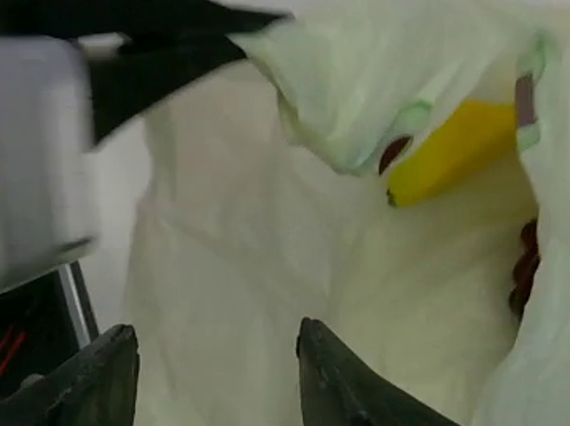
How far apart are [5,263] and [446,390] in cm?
31.8

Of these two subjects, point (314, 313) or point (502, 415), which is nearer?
point (502, 415)

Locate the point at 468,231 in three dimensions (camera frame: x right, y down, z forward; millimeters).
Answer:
(110, 12, 389)

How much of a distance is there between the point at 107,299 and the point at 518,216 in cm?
27.5

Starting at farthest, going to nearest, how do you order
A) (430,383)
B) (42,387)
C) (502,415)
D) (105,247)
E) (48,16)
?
(105,247) > (430,383) > (502,415) > (48,16) > (42,387)

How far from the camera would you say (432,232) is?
1.292ft

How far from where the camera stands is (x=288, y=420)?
15.19 inches

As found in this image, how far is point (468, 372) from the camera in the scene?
370mm

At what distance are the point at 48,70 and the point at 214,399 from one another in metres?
0.33

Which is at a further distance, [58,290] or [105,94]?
[58,290]

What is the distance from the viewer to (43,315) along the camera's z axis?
434 millimetres

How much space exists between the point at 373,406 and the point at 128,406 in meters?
0.06

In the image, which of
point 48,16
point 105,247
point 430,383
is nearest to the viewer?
point 48,16

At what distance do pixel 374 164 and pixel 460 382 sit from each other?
0.20 metres

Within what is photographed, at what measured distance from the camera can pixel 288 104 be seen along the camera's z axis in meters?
0.22

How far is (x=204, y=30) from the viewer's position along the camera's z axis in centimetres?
21.0

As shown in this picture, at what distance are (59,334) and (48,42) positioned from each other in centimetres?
36.3

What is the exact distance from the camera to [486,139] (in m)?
0.37

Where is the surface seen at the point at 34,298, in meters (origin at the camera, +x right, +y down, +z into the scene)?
(-0.180, 0.061, 0.436)

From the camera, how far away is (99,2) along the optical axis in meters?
0.16

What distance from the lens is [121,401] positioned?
0.12 meters

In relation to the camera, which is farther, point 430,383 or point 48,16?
point 430,383

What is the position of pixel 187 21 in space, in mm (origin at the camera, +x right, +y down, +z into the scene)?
(-32, -61, 203)
